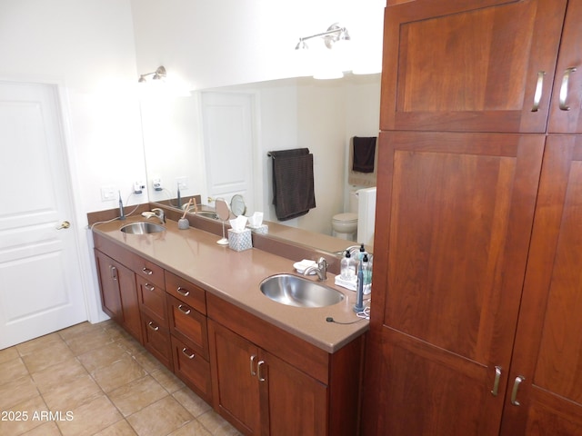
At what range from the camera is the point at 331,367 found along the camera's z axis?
1383mm

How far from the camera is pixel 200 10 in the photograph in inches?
93.0

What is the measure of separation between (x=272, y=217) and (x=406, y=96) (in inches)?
55.9

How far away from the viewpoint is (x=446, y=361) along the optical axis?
1253mm

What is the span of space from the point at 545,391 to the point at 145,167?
315 centimetres

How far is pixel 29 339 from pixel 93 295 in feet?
1.79

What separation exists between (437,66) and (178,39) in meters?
2.12

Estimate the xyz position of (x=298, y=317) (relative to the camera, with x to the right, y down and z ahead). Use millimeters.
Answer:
(32, 416, 1542)

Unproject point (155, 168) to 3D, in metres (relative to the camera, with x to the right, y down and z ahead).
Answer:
(-1.20, -0.44, 3.27)

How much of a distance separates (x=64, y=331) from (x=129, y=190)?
4.27 ft

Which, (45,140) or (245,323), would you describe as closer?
(245,323)

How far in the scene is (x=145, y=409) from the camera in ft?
7.30

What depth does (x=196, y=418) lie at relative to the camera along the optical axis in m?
2.15

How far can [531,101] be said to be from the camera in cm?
94

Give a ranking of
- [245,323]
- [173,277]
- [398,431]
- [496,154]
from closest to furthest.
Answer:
[496,154] < [398,431] < [245,323] < [173,277]

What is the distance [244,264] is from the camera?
2.17m

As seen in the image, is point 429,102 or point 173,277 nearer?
point 429,102

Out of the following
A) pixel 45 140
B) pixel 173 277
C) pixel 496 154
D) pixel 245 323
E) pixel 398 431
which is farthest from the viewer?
pixel 45 140

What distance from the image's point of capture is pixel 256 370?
1703 millimetres

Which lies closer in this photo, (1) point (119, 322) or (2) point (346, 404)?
(2) point (346, 404)

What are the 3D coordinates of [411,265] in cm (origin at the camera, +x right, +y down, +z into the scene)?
(42, 17, 128)

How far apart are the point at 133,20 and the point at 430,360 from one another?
3222 mm

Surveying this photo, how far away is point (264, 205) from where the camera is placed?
2.47m
